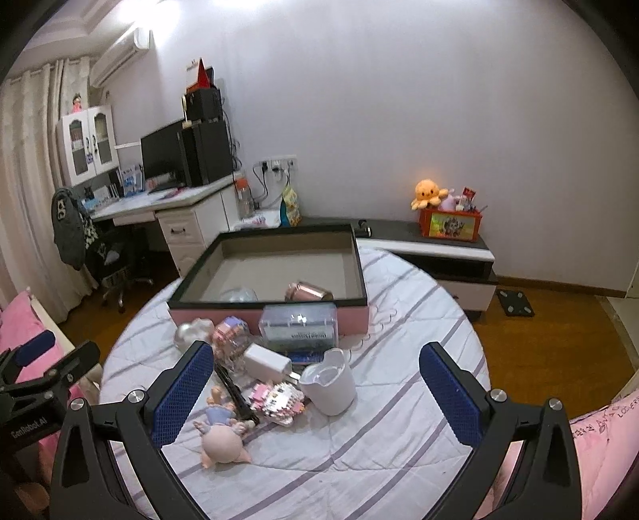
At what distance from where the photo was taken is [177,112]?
129.8cm

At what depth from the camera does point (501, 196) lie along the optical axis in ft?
3.641

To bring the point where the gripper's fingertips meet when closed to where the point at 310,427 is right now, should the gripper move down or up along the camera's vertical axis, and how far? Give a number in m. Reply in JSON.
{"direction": "down", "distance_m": 0.115}

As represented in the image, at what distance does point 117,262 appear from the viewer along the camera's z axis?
138.8 centimetres

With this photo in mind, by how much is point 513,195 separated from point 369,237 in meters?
0.984

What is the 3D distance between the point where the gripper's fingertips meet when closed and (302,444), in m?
0.143

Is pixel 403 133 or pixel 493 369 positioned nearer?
pixel 493 369

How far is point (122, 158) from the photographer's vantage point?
5.331ft

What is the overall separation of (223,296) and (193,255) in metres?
1.050

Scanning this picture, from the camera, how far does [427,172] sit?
3.923 feet

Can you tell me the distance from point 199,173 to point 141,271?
1119 mm

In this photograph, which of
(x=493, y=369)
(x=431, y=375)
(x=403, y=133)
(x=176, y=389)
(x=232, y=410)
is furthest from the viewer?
(x=403, y=133)

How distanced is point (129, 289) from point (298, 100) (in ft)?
6.488

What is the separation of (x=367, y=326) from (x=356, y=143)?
1218 millimetres

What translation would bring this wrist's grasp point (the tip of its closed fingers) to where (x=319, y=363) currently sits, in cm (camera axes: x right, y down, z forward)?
(0.4, 5.6, 11.7)

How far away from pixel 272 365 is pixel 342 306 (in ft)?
0.349

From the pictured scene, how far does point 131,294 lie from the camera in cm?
164.6

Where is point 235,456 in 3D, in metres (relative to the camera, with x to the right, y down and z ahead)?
(-0.073, 0.167, 0.173)

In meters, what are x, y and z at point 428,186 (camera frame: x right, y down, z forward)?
(0.581, -0.449, 1.105)

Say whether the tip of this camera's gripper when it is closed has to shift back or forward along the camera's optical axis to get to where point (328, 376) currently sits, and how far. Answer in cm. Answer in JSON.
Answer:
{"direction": "forward", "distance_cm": 10.6}

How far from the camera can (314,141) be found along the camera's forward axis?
1.269 m

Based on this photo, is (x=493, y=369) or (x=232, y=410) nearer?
(x=232, y=410)

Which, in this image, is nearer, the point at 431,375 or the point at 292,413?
the point at 431,375

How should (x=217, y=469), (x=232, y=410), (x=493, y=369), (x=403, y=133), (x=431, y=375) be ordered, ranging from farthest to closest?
(x=403, y=133) > (x=493, y=369) > (x=232, y=410) > (x=217, y=469) > (x=431, y=375)

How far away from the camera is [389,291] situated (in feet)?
1.230

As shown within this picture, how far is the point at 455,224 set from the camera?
1112mm

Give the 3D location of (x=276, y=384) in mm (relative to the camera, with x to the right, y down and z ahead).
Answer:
(-41, 121, 250)
